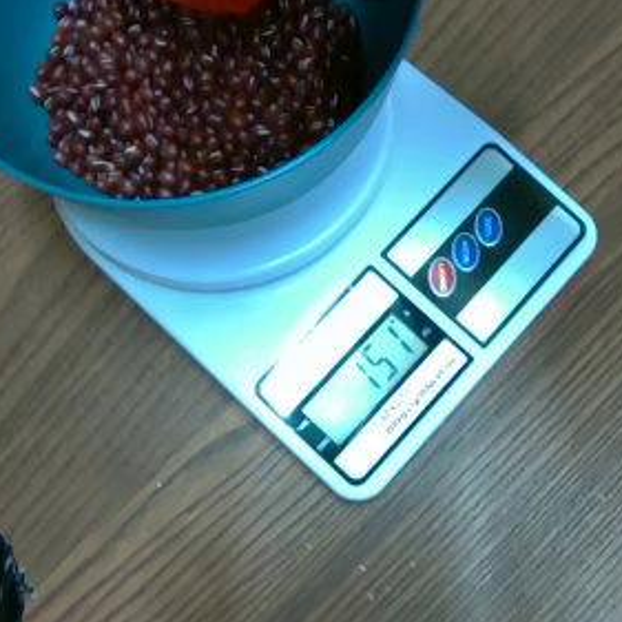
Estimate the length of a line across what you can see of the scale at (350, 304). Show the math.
Actual size ≈ 14.9 cm
Edges: (202, 364), (453, 101)
Size in pixels = sqrt((453 - 202)^2 + (364 - 101)^2) = 364 px
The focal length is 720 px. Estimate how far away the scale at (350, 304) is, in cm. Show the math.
Depth = focal length * actual size / size in pixels = 720 * 14.9 / 364 = 29.5 cm
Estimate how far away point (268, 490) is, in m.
0.286
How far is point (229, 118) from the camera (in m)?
0.263
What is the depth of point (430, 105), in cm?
30.2
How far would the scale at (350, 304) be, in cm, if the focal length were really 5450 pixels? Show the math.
Depth = focal length * actual size / size in pixels = 5450 * 14.9 / 364 = 223.1 cm
